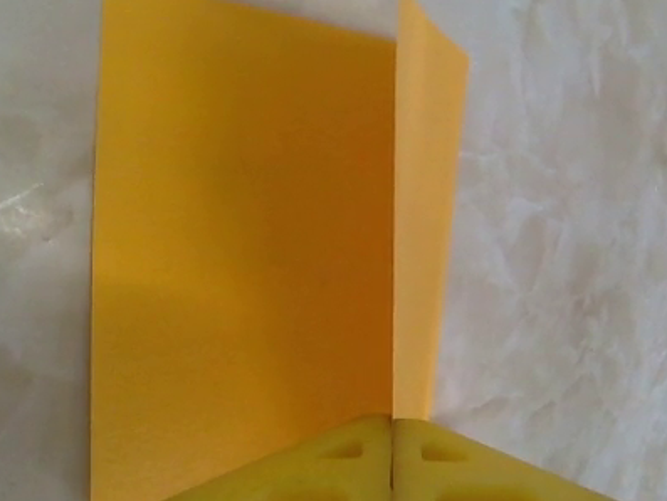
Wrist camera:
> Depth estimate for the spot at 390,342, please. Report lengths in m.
around 0.167 meters
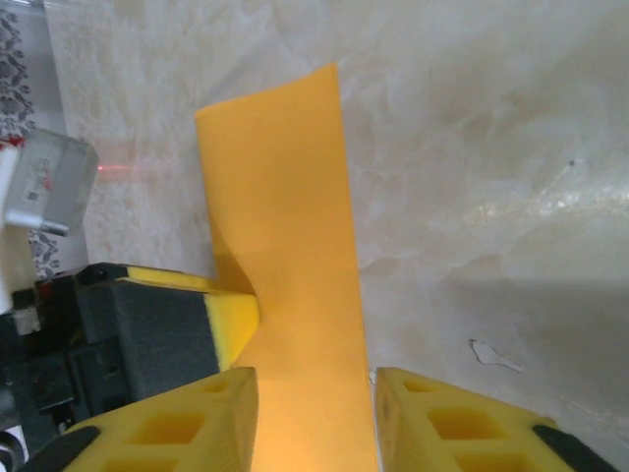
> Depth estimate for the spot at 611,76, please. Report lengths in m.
around 0.085 meters
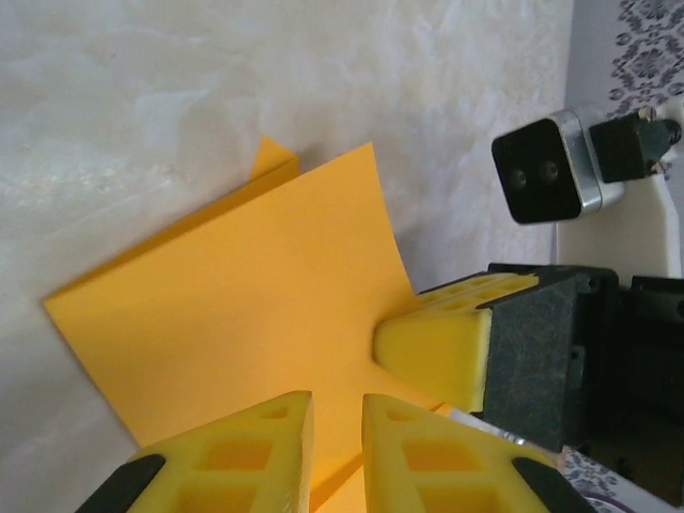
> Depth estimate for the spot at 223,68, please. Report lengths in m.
around 0.113 meters
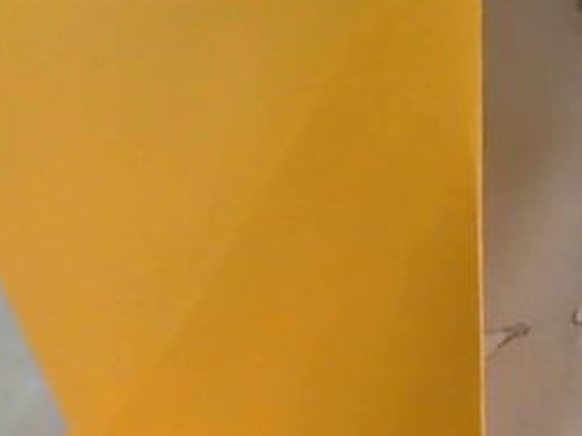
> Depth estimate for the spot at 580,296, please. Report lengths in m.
around 0.111 meters
